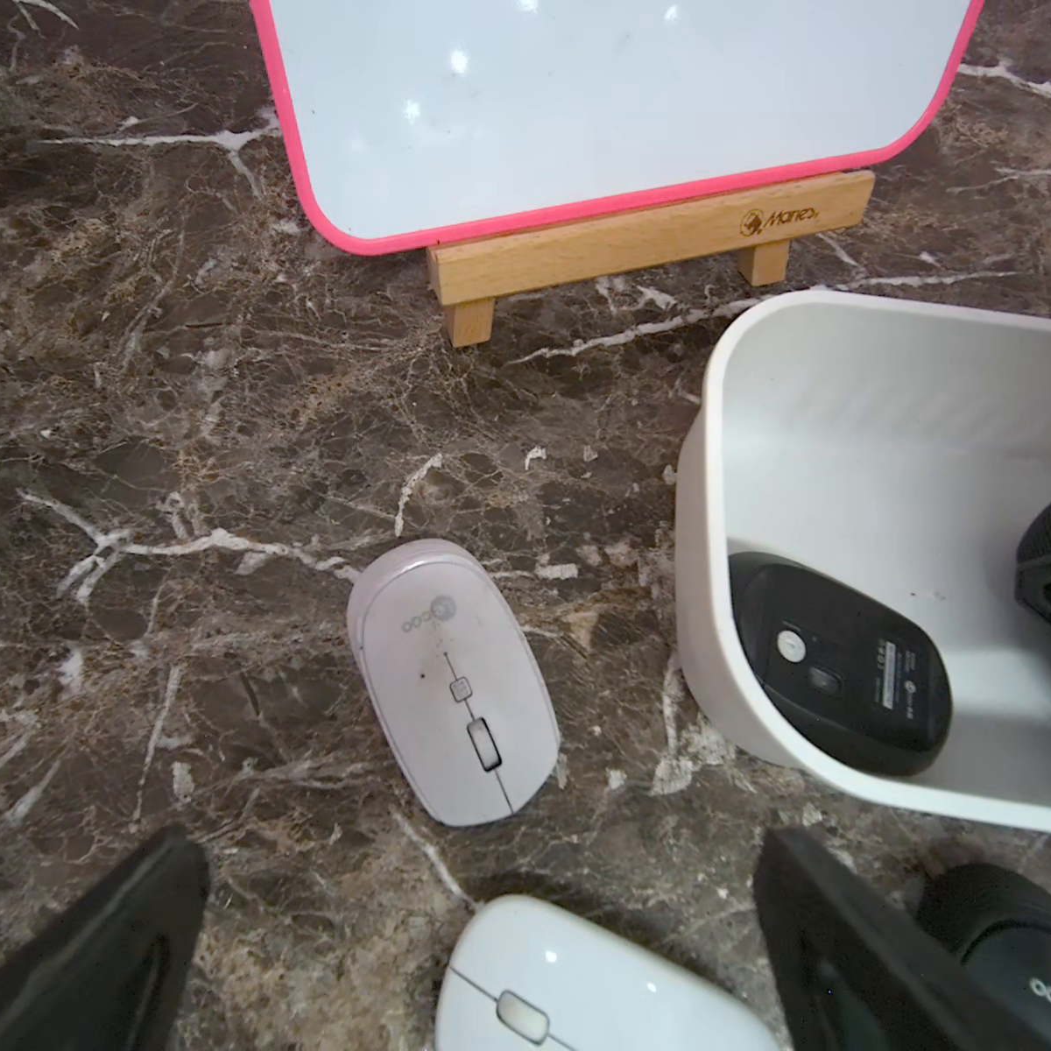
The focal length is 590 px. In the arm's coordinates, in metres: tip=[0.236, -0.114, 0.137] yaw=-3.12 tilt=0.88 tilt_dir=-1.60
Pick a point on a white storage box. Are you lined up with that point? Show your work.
White storage box: pixel (893, 428)
Going straight down, the gripper lands at: (460, 826)
Gap right in the picture ≈ 0.193 m
Gap up in the picture ≈ 0.149 m
Picture right, in the arm's axes = (cos(yaw), sin(yaw)) = (cos(-3.12), sin(-3.12)) = (-1.000, -0.022)
Picture up, in the arm's axes = (-sin(yaw), cos(yaw)) = (0.022, -1.000)
Move = gap right × picture right + gap up × picture up = 0.193 × (-1.000, -0.022) + 0.149 × (0.022, -1.000) = (-0.190, -0.153) m
Target = tip + move = (0.236, -0.114) + (-0.190, -0.153) = (0.046, -0.267) m
Length of the move = √((-0.190)² + (-0.153)²) = 0.244 m
Lined up (within 0.02 m)? 0.244 ≥ 0.02, so no
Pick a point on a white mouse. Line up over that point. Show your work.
White mouse: pixel (443, 654)
Going straight down, the gripper lands at: (460, 826)
Gap right in the picture ≈ -0.007 m
Gap up in the picture ≈ 0.050 m
Picture right, in the arm's axes = (cos(yaw), sin(yaw)) = (cos(-3.12), sin(-3.12)) = (-1.000, -0.022)
Picture up, in the arm's axes = (-sin(yaw), cos(yaw)) = (0.022, -1.000)
Move = gap right × picture right + gap up × picture up = -0.007 × (-1.000, -0.022) + 0.050 × (0.022, -1.000) = (0.008, -0.050) m
Target = tip + move = (0.236, -0.114) + (0.008, -0.050) = (0.244, -0.164) m
Length of the move = √(0.008² + (-0.050)²) = 0.051 m
Lined up already (within 0.02 m)? 0.051 ≥ 0.02, so no
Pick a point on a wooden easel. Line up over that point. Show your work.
Wooden easel: pixel (753, 221)
Going straight down, the gripper lands at: (460, 826)
Gap right in the picture ≈ 0.119 m
Gap up in the picture ≈ 0.212 m
Picture right, in the arm's axes = (cos(yaw), sin(yaw)) = (cos(-3.12), sin(-3.12)) = (-1.000, -0.022)
Picture up, in the arm's axes = (-sin(yaw), cos(yaw)) = (0.022, -1.000)
Move = gap right × picture right + gap up × picture up = 0.119 × (-1.000, -0.022) + 0.212 × (0.022, -1.000) = (-0.114, -0.215) m
Target = tip + move = (0.236, -0.114) + (-0.114, -0.215) = (0.122, -0.329) m
Length of the move = √((-0.114)² + (-0.215)²) = 0.243 m
Lined up already (within 0.02 m)? 0.243 ≥ 0.02, so no
